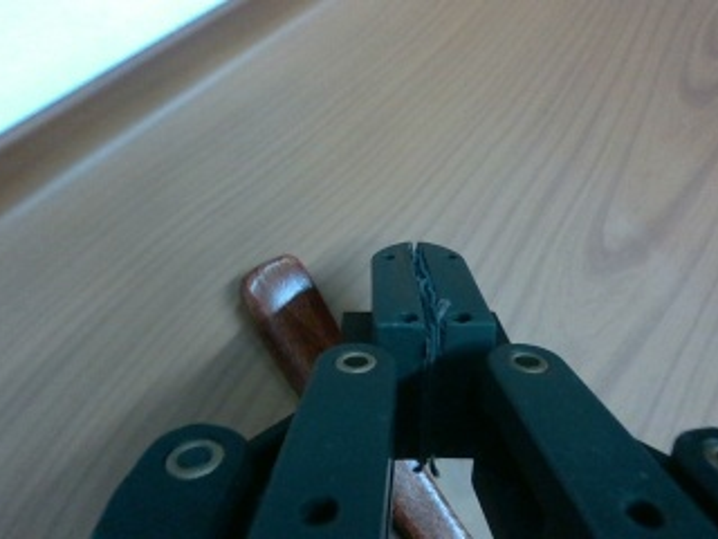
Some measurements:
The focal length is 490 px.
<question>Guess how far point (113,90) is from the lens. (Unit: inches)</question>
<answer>Depth: 4.2 inches.</answer>
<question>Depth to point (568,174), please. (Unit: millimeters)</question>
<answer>154 millimeters, roughly.</answer>
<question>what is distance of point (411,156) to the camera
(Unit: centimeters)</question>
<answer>Its depth is about 13.7 centimeters.</answer>
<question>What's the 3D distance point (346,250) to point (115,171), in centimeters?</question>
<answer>About 5.5 centimeters apart.</answer>
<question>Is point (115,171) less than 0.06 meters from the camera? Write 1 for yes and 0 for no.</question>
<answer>0</answer>
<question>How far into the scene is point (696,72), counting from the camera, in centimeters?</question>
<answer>The camera is 19.7 centimeters from point (696,72).</answer>
